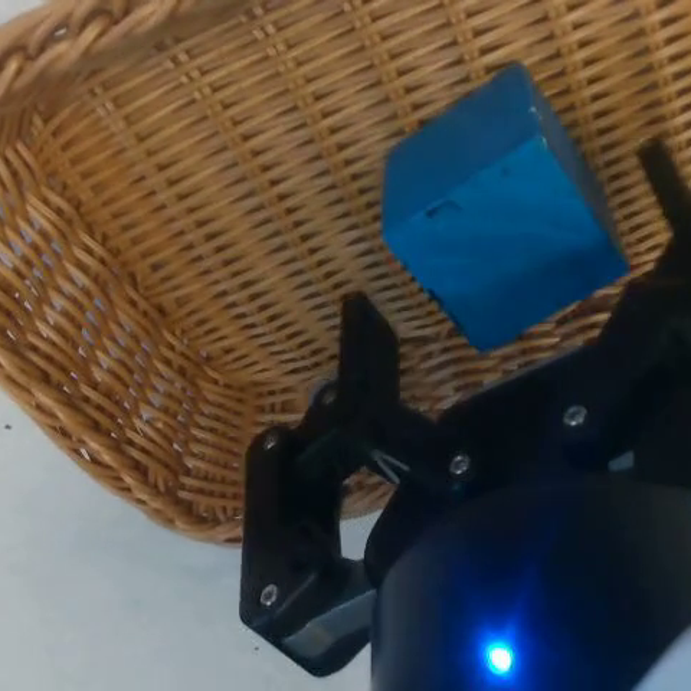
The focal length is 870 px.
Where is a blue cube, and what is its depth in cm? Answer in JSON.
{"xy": [497, 219], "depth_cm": 22.6}
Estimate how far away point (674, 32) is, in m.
0.250
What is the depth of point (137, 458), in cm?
30.5
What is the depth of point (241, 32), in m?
0.252
